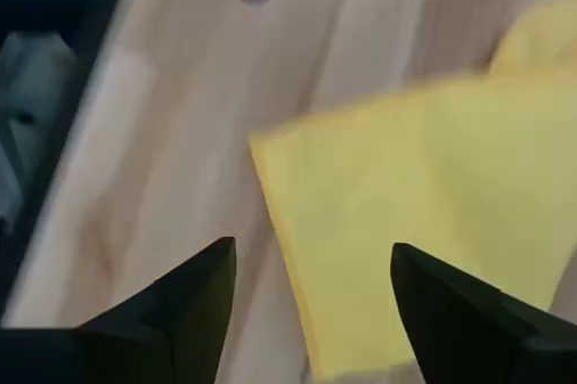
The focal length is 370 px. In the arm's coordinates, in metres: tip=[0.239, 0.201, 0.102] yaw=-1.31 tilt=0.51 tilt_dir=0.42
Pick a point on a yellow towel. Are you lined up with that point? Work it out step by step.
Yellow towel: at (473, 166)
Going straight down, the gripper lands at: (314, 249)
Offset right in the picture ≈ 0.092 m
Offset up in the picture ≈ 0.047 m
Picture right, in the arm's axes = (cos(yaw), sin(yaw)) = (cos(-1.31), sin(-1.31)) = (0.258, -0.966)
Picture up, in the arm's axes = (-sin(yaw), cos(yaw)) = (0.966, 0.258)
Move = offset right × picture right + offset up × picture up = 0.092 × (0.258, -0.966) + 0.047 × (0.966, 0.258) = (0.069, -0.077) m
Goal = tip + move = (0.239, 0.201) + (0.069, -0.077) = (0.308, 0.124) m
Length of the move = √(0.069² + (-0.077)²) = 0.103 m
Lined up (within 0.02 m)? 0.103 ≥ 0.02, so no
